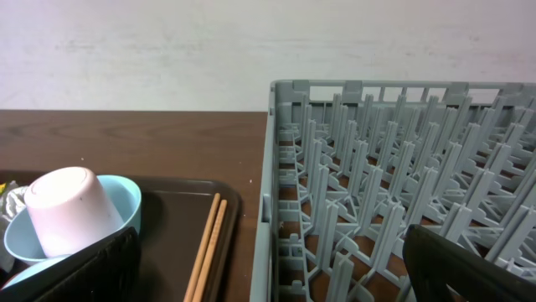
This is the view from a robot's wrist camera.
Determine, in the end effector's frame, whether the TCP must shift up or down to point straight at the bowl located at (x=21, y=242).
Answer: Down.
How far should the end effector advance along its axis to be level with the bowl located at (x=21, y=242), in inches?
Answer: Approx. 4.9 in.
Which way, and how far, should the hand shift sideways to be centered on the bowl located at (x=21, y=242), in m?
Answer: 0.236 m left.
